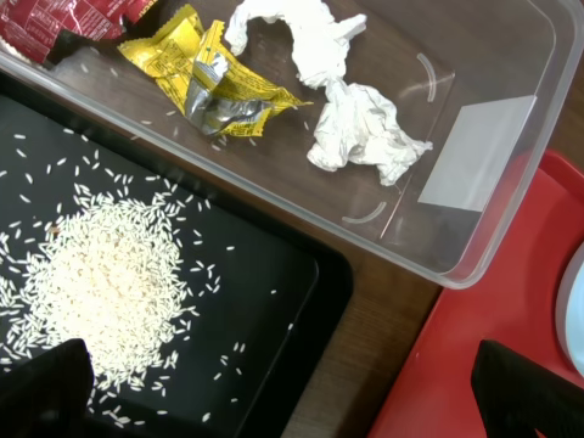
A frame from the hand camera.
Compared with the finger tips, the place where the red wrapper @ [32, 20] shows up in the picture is higher.
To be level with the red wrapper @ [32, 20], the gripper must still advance 7 inches.
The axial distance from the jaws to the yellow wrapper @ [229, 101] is 7 inches.
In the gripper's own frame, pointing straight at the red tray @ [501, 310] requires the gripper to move down.
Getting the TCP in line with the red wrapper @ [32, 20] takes 5 inches to the left and 3 inches up.
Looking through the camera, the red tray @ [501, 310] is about 14 inches away.
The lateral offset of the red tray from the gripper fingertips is 8 inches to the right.
